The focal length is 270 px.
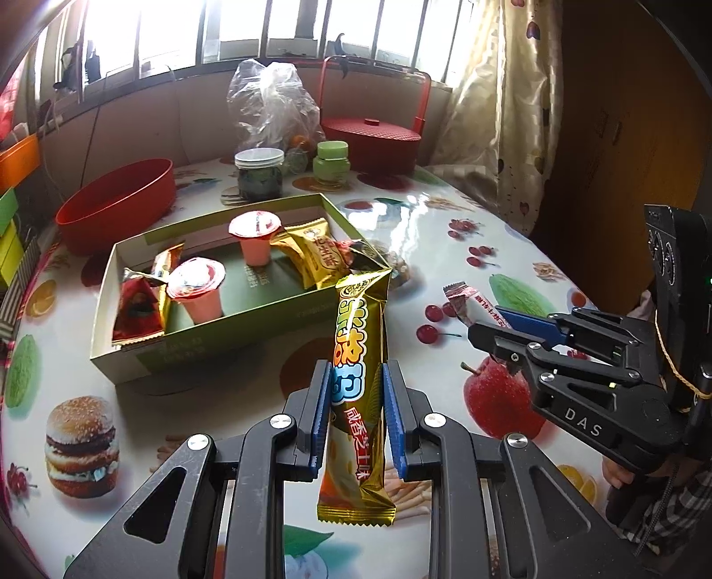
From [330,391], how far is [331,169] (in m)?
0.368

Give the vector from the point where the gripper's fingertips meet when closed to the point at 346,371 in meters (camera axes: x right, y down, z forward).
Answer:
(-0.003, -0.004, -0.017)

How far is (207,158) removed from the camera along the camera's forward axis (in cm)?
47.3

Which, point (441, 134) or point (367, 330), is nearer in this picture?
point (367, 330)

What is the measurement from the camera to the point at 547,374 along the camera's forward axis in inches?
3.91

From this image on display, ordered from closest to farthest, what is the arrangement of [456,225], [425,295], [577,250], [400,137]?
[425,295] < [456,225] < [400,137] < [577,250]

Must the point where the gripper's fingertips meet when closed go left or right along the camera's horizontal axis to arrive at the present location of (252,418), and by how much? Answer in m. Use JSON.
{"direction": "left", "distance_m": 0.065}

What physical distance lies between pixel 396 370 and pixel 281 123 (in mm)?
433

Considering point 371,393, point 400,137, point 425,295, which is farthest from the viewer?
point 400,137

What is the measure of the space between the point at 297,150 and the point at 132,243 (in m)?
0.309

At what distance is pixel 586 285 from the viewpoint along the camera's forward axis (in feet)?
1.979

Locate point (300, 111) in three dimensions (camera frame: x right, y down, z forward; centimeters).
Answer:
(-9.3, -32.5, 38.6)

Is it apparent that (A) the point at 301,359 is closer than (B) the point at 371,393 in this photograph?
No

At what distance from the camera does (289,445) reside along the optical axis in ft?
0.238

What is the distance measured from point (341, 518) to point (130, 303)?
0.166 m

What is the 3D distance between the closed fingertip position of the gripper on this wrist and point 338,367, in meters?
0.015

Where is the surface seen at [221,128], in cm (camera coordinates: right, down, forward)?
(-28.0, -36.3, 44.8)

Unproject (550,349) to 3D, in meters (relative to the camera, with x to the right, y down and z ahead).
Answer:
(0.109, 0.028, 0.122)

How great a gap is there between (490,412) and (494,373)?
0.037 m

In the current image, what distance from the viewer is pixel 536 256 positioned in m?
0.343

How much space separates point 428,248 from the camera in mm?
310

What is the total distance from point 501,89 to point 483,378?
0.778 meters

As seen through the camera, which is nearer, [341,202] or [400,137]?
[341,202]

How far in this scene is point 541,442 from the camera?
0.157 meters

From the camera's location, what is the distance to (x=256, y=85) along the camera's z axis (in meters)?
0.332

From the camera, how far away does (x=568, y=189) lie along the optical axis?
58.1 centimetres

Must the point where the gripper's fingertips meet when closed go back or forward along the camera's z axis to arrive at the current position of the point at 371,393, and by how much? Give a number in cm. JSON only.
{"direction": "back", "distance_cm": 2.2}
